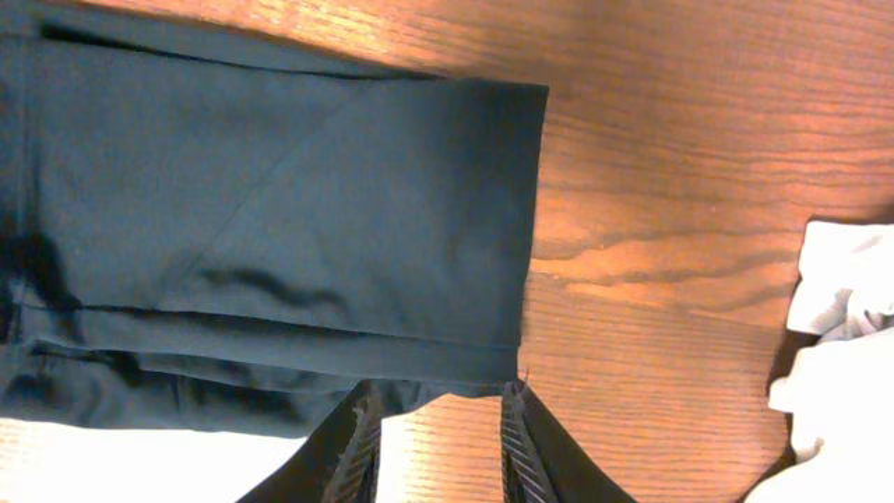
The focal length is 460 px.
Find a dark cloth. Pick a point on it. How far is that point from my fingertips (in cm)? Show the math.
Where the fingertips would meet: at (441, 415), depth ~ 9.5 cm
Dark cloth: at (268, 193), depth ~ 21.7 cm
Ahead = object depth - fingertip depth = 21.7 - 9.5 = 12.2 cm
Right of the fingertips ~ -8.3 cm
Down from the fingertips ~ -6.1 cm
Total distance = sqrt(ahead**2 + right**2 + down**2) = sqrt(12.2**2 + (-8.3)**2 + (-6.1)**2) = 16.0 cm
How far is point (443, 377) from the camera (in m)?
0.234
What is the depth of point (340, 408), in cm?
7.8
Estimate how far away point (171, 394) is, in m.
0.219
